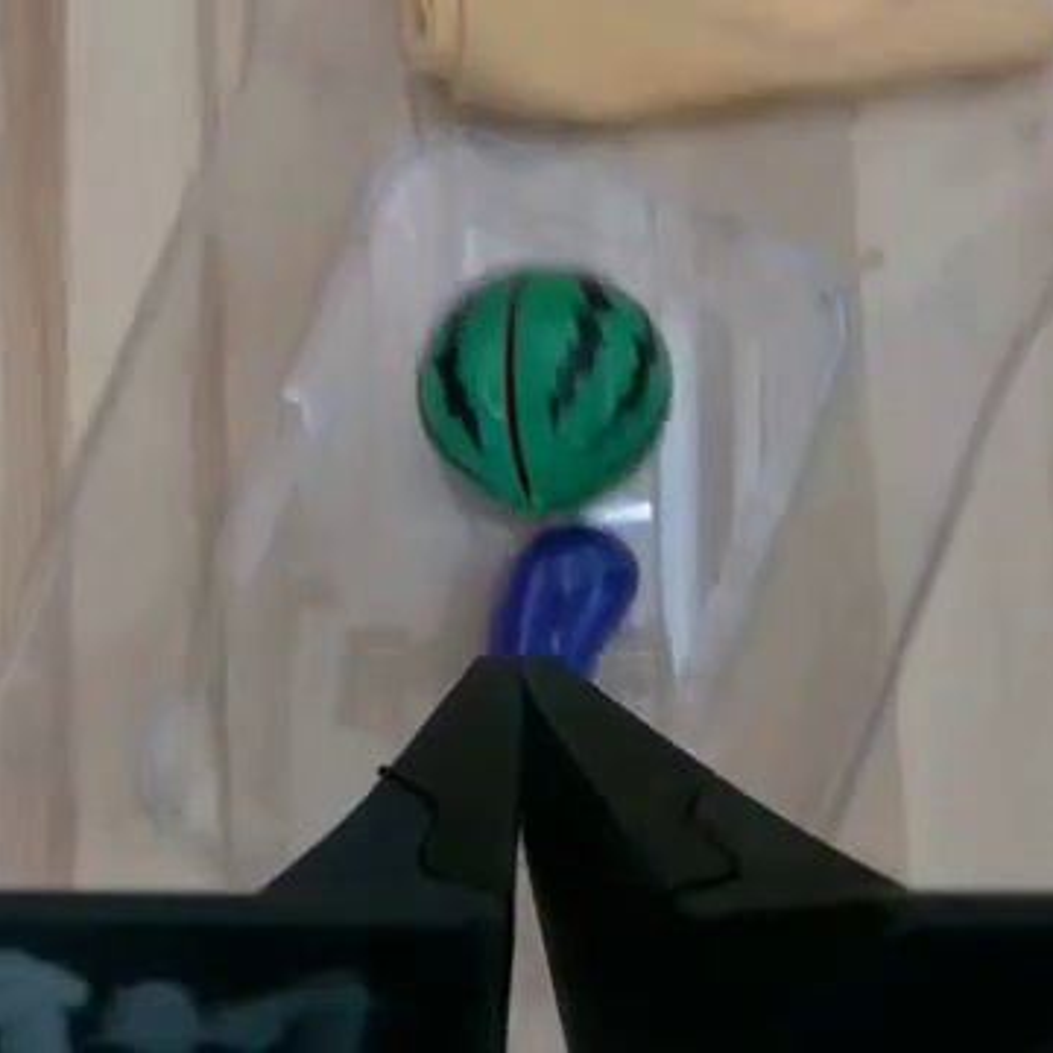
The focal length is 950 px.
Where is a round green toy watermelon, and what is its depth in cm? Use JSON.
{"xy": [548, 384], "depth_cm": 21.3}
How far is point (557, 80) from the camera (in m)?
0.27
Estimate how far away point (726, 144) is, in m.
0.27
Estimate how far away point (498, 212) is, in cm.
27.6
